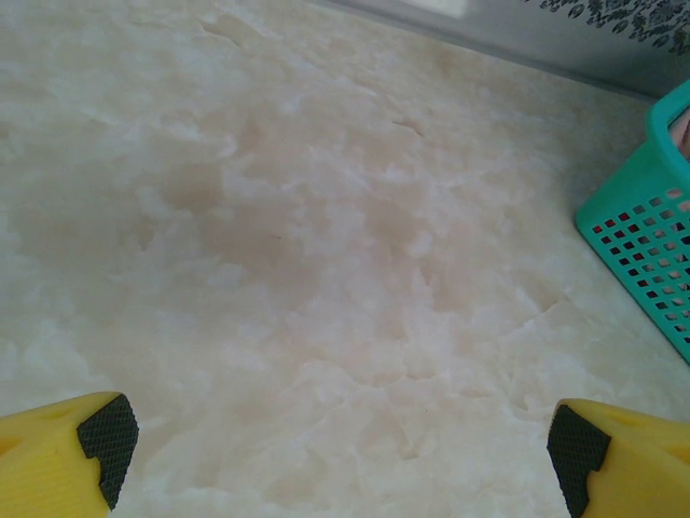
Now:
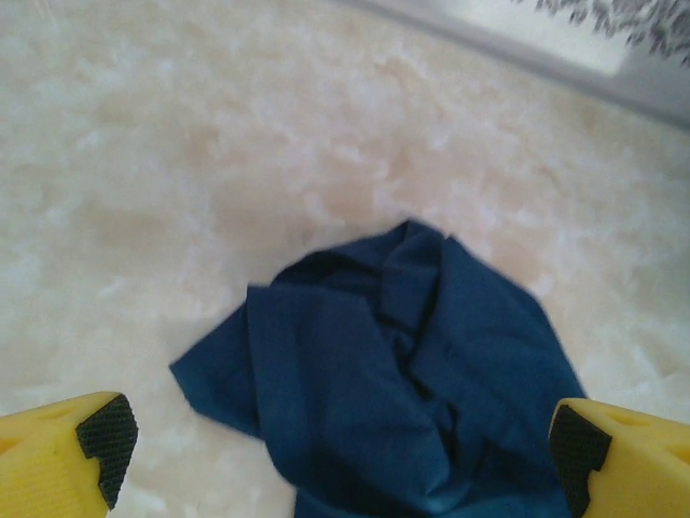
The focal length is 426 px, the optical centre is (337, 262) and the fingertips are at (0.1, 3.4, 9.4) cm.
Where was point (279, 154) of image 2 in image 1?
[96, 145]
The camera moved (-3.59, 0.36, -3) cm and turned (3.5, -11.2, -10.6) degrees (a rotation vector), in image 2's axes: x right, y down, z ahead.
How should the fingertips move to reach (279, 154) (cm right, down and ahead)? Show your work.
Match in image 1: (96, 145)
Lens distortion: small
With the camera's turn undone = (96, 145) rotated by (-3.5, 11.2, 10.6) degrees = (219, 150)
Disparity in x = 219 - 279 = -60 px
Pixels from centre = 219 - 337 = -118 px
Depth = (focal length * move right - pixels from centre * move ahead) / disparity = (426 * (-3.59) - (-118) * (-3)) / (-60) = (-1529.34 - 354) / (-60) = -1883.34 / (-60) = 31.4 cm
Right of the camera = (x - centre x) * depth / focal length = (279 - 337) * 31.4 / 426 = -4.3 cm
Down from the camera = (y - centre y) * depth / focal length = (154 - 262) * 31.4 / 426 = -8.0 cm
Offset = (right, down, depth) - fingertips = (-4.3, -8.0, 31.4) - (0.1, 3.4, 9.4) = (-4.4, -11.4, 22.0) cm
Between the fingers? no
